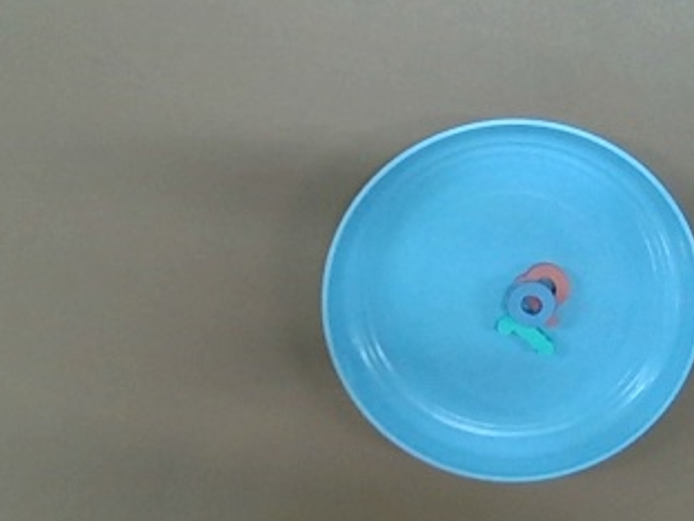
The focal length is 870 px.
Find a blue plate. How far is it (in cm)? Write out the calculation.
Position in the image: (492, 397)
Endpoints: (513, 121), (513, 479)
Size in the image = 479 - 121 = 358 px
True size ≈ 19.6 cm
Depth = focal length · true size / size in the image = 870 · 19.6 / 358 = 47.6 cm
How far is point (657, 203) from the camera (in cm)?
43.7
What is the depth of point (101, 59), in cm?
45.9
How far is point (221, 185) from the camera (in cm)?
47.1
